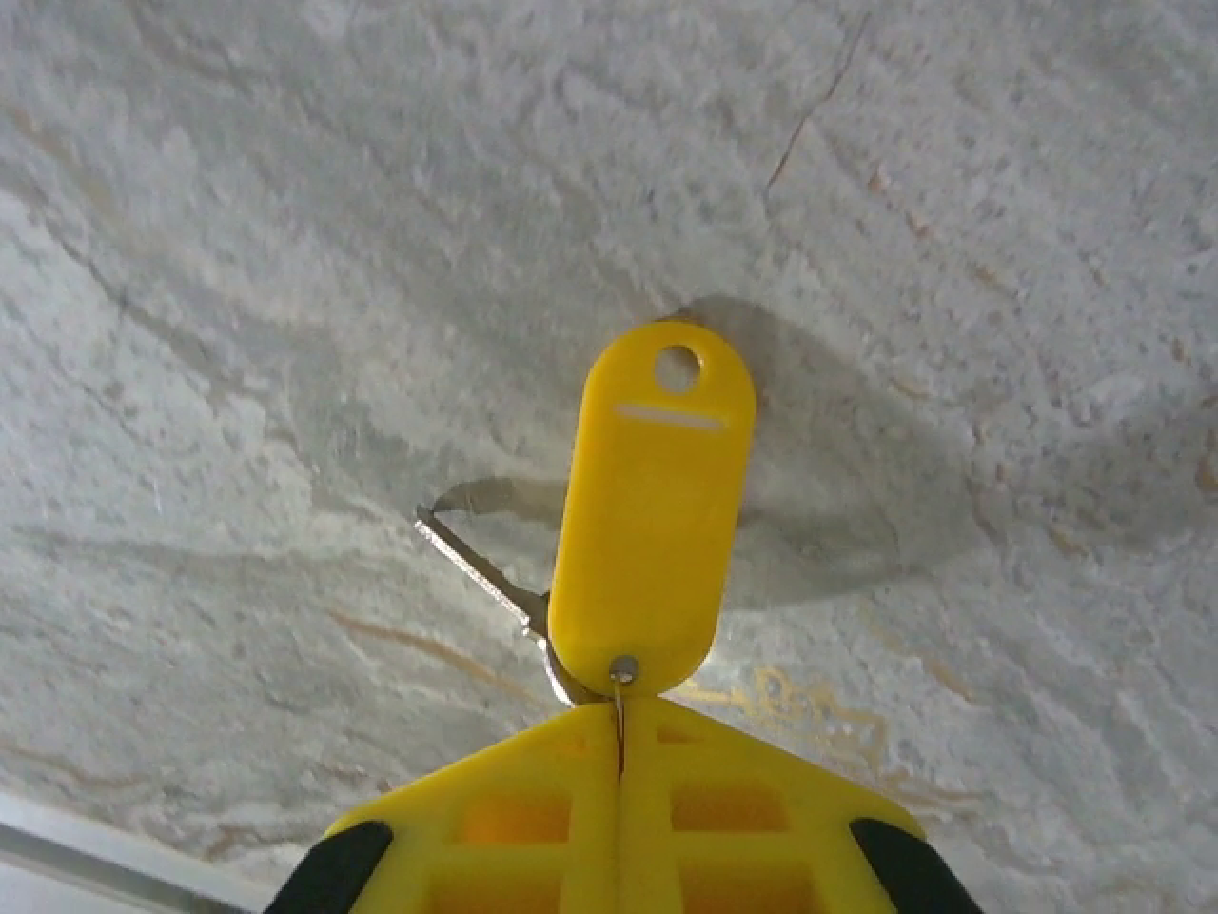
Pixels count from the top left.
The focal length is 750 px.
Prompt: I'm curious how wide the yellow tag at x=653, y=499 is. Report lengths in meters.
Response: The yellow tag at x=653, y=499: about 0.022 meters.

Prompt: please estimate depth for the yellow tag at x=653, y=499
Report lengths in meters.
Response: It's 0.092 meters away.

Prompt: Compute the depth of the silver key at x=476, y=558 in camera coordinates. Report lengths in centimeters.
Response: It's about 10.8 centimeters away.

